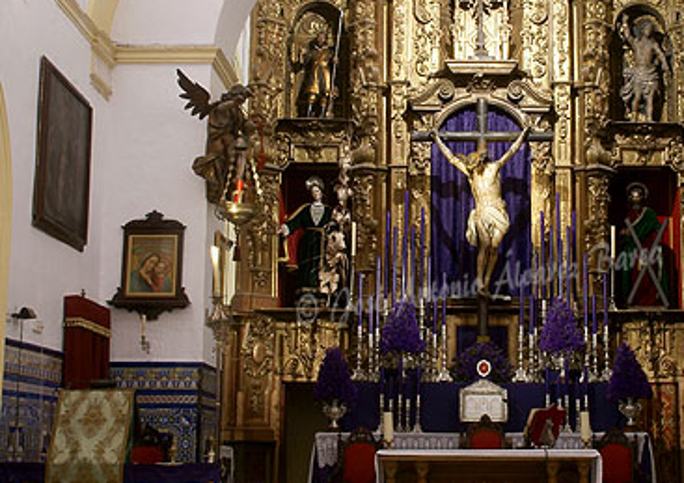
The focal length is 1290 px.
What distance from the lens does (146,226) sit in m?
10.5

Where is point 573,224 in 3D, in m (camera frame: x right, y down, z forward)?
(2.74, -0.20, 15.17)

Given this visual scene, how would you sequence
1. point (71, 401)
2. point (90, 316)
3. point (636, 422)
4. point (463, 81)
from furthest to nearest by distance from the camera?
1. point (463, 81)
2. point (636, 422)
3. point (90, 316)
4. point (71, 401)

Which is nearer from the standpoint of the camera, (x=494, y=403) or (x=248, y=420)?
(x=494, y=403)

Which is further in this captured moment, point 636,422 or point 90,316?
point 636,422

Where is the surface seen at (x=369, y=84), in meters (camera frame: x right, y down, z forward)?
(0.34, -1.92, 15.87)

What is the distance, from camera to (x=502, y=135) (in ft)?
50.6

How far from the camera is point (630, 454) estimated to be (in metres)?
11.8

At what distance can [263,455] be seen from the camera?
14.6 m

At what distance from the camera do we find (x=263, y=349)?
1479cm

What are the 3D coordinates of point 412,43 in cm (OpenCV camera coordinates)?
(88, -246, 1604)

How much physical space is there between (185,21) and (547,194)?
6032mm

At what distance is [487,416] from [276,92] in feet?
22.2

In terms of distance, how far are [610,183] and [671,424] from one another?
10.2 ft

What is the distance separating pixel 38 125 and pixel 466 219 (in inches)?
282

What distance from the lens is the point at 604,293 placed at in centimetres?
1407

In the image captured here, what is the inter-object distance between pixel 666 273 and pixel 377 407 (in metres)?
4.38

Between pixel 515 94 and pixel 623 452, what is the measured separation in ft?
17.6

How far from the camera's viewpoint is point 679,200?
1545 cm

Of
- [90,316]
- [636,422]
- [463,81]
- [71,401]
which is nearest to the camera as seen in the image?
[71,401]

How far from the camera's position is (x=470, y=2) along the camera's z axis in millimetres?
16039

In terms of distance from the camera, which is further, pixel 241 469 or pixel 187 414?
pixel 241 469

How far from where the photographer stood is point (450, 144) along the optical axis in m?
15.6
